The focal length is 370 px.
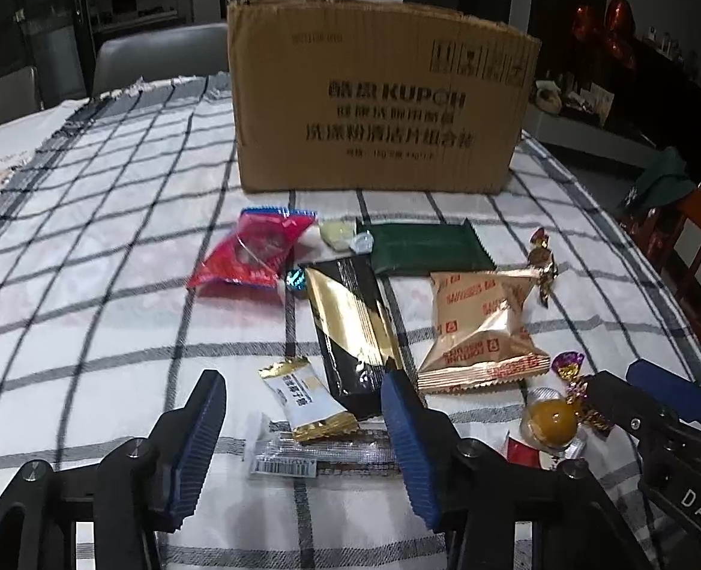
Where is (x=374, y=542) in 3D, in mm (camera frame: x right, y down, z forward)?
(13, 104, 124)

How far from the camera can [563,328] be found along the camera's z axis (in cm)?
21.4

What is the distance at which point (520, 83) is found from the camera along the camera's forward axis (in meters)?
0.235

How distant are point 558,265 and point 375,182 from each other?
6.40 inches

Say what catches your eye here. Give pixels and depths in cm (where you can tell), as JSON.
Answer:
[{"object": "dark green packet", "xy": [428, 248], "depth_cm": 23.9}, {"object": "orange jelly cup", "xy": [551, 420], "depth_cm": 15.7}, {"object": "clear long packet", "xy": [320, 456]}, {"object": "gold bag", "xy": [479, 333], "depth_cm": 16.7}, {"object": "red packet", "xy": [257, 251], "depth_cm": 20.2}, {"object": "open cardboard box", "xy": [380, 98], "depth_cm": 23.8}]

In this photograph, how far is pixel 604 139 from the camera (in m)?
1.957

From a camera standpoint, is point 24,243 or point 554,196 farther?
point 554,196

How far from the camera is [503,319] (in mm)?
164

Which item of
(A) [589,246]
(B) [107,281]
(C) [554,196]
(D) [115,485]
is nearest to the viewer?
(D) [115,485]

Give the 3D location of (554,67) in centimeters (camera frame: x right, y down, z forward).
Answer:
(145.1, -145.8, 192.8)

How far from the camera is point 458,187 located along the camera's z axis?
1.008 feet

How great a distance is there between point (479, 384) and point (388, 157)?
0.186 metres

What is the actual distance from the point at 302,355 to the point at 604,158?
2.954m

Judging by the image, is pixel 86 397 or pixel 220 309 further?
pixel 220 309

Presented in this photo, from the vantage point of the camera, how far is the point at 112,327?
183 millimetres

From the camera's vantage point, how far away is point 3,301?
0.180m

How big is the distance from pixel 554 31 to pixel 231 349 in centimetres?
272.8

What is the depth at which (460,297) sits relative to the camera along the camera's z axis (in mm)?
187
